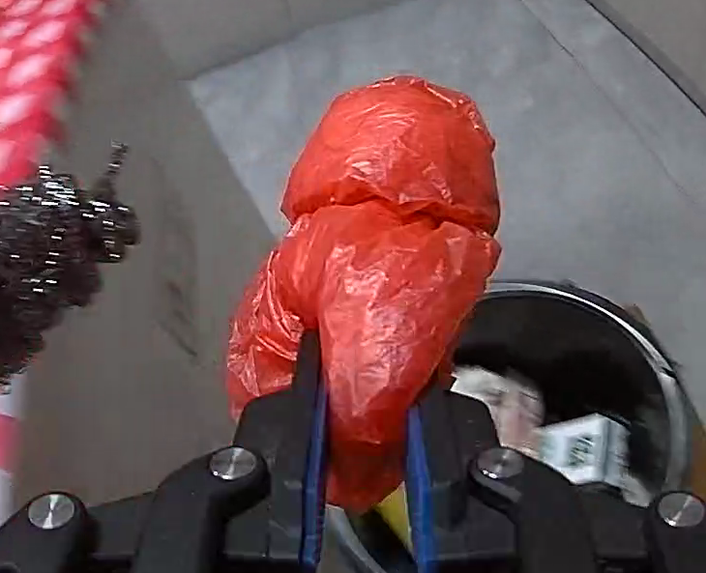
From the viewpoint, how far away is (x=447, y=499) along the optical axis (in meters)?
0.078

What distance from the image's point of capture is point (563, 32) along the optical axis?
153.9 cm

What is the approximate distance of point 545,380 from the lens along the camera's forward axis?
47.5 cm

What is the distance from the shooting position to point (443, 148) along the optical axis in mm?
125

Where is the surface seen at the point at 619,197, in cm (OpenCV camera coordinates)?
(58.6, -18.1, 120.6)

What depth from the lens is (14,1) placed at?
52.5cm

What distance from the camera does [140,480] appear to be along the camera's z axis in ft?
1.114

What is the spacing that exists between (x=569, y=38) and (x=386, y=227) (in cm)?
167.9

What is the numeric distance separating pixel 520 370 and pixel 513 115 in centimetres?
110.7

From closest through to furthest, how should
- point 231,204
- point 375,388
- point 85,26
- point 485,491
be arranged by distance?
point 485,491
point 375,388
point 85,26
point 231,204

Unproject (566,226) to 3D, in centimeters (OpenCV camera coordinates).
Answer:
(45.5, -11.9, 121.0)

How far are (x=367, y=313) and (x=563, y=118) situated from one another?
142.7cm

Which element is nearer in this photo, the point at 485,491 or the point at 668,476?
the point at 485,491

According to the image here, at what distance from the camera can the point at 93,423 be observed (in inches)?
12.08

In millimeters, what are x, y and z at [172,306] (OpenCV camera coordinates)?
(-155, 20, 498)

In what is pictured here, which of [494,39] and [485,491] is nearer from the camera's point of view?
[485,491]

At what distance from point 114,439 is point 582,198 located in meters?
1.150

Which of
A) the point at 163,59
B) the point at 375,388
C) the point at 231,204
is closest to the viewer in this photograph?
the point at 375,388

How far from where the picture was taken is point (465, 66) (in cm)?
157.5

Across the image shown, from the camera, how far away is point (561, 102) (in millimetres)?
1401

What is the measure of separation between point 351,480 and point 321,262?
44 mm

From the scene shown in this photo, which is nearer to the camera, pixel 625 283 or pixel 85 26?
pixel 85 26

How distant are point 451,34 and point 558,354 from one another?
148.1 centimetres
